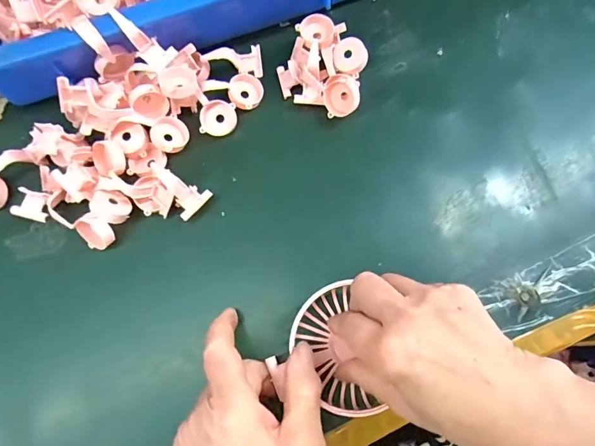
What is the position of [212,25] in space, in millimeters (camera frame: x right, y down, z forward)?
(-74, -171, 373)

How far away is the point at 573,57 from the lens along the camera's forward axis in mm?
360

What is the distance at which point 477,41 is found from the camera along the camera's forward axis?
37.6 centimetres

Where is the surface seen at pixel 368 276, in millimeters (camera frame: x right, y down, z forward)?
(47, 36, 279)

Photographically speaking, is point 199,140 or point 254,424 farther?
point 199,140

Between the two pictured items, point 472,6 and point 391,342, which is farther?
point 472,6

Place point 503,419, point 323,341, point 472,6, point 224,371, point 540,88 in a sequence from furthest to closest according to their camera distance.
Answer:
point 472,6
point 540,88
point 323,341
point 224,371
point 503,419

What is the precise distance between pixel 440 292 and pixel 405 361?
0.159ft

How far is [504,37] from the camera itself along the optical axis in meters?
0.375

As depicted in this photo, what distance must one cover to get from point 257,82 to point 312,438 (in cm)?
27.6

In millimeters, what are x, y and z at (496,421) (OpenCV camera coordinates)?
(103, 103, 217)

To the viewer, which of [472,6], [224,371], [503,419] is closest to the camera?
[503,419]

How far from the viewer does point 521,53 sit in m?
0.365

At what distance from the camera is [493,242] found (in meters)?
0.340

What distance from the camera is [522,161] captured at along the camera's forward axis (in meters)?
0.347

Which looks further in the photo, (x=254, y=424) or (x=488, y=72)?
(x=488, y=72)

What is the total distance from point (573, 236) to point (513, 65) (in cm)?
15.4

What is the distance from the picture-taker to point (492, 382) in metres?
0.223

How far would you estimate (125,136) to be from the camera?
34.3 centimetres

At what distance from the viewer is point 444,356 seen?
22.7cm

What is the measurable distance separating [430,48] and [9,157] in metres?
0.359

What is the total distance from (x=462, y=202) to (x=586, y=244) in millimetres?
102

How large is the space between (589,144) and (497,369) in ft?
0.782
